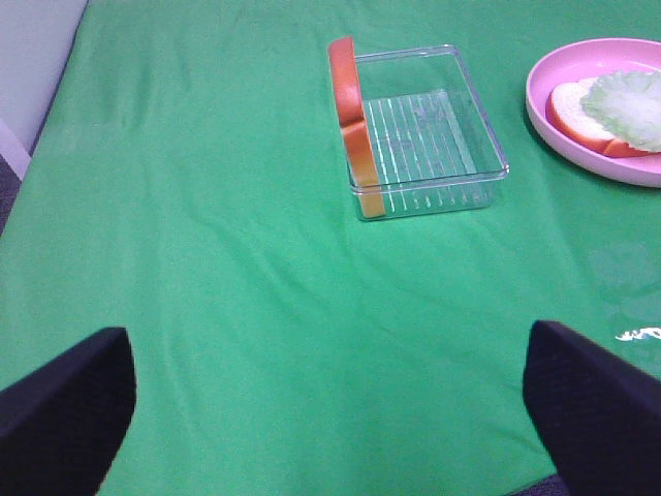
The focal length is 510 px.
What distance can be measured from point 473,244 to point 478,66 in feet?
0.85

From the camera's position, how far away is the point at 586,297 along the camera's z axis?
398mm

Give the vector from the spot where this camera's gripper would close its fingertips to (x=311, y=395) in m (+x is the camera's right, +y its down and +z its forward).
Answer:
(-0.012, 0.089, 0.242)

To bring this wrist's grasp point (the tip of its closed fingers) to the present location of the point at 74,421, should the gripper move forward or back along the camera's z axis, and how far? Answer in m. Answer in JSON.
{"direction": "back", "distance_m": 0.026}

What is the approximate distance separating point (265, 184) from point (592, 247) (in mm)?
295

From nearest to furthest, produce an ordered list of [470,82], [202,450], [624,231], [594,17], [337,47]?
[202,450] < [337,47] < [624,231] < [470,82] < [594,17]

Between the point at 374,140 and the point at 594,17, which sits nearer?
the point at 374,140

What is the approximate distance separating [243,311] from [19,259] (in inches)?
8.49

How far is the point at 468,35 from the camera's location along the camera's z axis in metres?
0.64

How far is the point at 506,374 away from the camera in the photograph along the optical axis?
1.192 ft

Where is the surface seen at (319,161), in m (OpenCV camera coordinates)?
(-0.009, -0.064, 0.512)

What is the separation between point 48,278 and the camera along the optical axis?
443 millimetres

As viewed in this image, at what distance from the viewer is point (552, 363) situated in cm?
10.8

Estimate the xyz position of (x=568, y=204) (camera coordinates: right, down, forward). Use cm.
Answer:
(21.3, -1.9, 45.7)

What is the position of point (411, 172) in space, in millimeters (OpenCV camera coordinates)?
(80, -52, 494)

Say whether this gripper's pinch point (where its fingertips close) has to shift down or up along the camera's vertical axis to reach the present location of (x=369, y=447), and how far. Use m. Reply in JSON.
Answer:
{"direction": "down", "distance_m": 0.115}

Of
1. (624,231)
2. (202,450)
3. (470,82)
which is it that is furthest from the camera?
(470,82)

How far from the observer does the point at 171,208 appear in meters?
0.49

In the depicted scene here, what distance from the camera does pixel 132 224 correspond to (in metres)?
0.48

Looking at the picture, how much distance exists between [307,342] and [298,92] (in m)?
0.31

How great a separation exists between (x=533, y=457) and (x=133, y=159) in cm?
44.6

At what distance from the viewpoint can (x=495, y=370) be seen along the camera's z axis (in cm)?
36.6

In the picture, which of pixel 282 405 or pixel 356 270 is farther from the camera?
pixel 356 270

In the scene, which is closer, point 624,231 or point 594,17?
point 624,231

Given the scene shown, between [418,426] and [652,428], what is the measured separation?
0.942 ft

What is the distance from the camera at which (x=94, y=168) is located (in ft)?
1.73

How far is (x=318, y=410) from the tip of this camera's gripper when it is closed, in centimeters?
25.5
